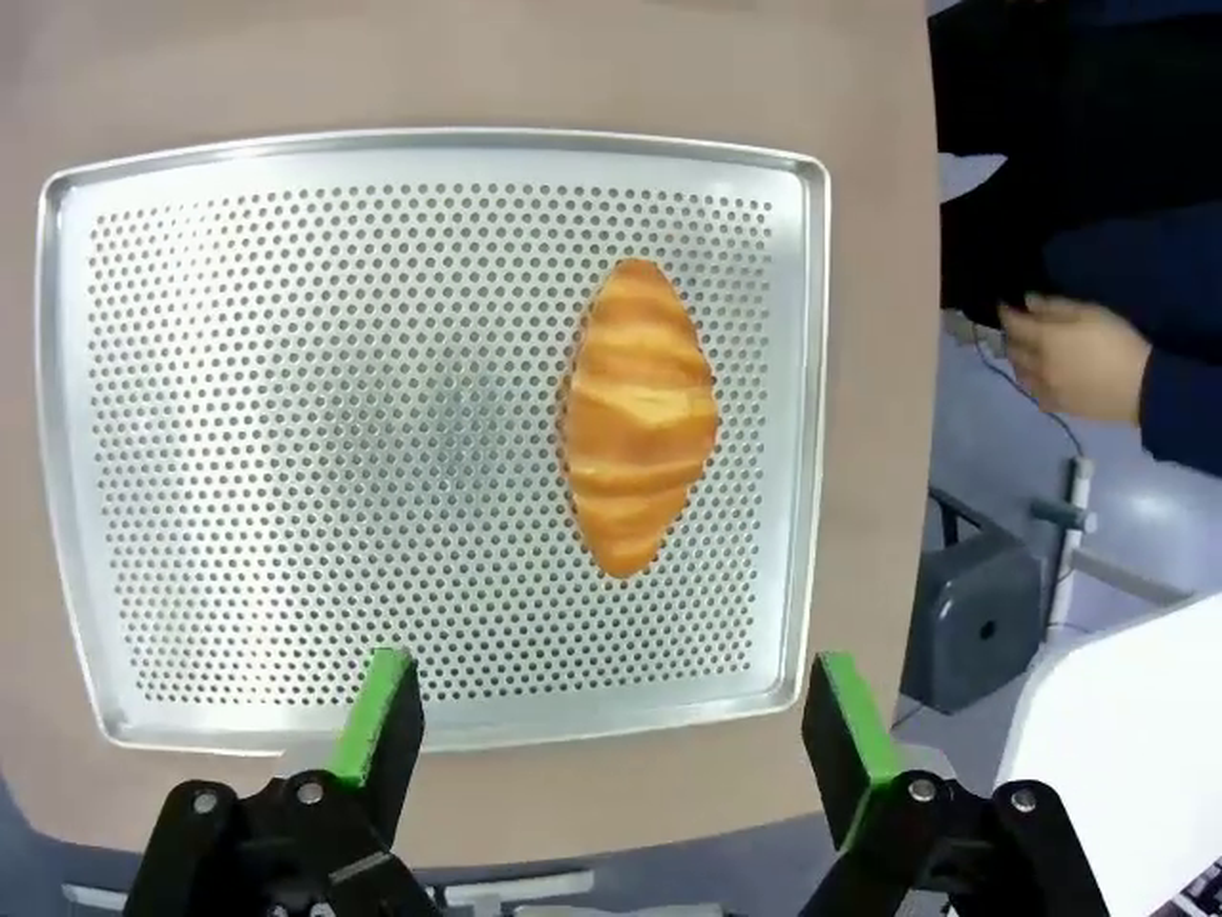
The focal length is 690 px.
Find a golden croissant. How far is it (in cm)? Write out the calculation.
Pixel: (638, 434)
Edge pixels: (606, 572), (670, 285)
Size in pixels = √((670 - 606)² + (572 - 285)²) = 294 px
Actual size ≈ 13.4 cm
Distance from the camera = focal length · actual size / size in pixels = 690 · 13.4 / 294 = 31.4 cm
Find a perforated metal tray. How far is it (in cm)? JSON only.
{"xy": [308, 339], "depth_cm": 29.5}
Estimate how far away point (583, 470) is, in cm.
30.2
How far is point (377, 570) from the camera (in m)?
0.32
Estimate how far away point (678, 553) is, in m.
0.35
